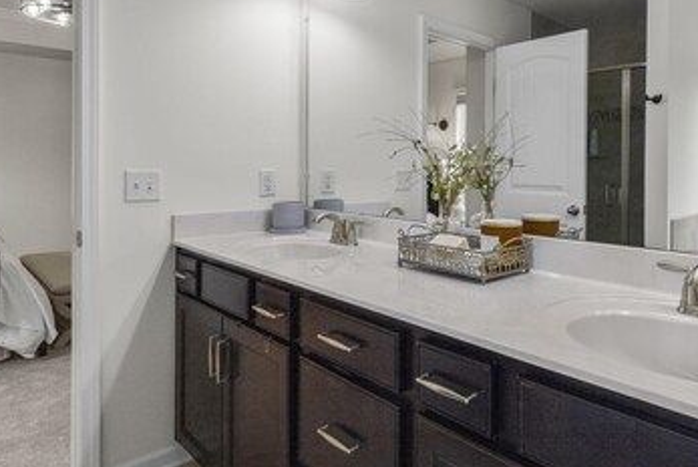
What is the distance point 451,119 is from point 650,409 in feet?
4.09

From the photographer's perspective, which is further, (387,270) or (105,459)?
(105,459)

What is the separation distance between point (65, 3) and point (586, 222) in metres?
3.56

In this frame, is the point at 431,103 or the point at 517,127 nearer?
the point at 517,127

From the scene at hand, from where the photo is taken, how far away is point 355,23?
7.17ft

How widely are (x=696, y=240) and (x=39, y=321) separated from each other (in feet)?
11.8

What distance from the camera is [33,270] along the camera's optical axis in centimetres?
425

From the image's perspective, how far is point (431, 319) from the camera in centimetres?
104

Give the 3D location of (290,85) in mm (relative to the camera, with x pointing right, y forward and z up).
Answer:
(-241, 2396, 685)

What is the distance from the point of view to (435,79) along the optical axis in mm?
1796

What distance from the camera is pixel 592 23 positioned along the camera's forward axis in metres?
1.26

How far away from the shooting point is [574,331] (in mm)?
1002

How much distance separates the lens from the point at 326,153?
236cm

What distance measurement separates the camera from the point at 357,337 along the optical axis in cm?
125

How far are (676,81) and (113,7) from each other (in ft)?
6.27

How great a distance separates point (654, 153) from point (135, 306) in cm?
191

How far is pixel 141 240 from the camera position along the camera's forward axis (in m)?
2.17

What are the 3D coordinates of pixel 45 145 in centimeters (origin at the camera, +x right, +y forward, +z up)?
(-273, 548, 88)

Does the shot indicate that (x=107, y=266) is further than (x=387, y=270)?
Yes

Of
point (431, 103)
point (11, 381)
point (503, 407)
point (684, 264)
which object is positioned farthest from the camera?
point (11, 381)

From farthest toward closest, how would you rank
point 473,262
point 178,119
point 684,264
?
point 178,119 > point 473,262 > point 684,264

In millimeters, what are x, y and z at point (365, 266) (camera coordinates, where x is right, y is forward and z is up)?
(69, 1647, -95)

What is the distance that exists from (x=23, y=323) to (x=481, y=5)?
10.6 ft
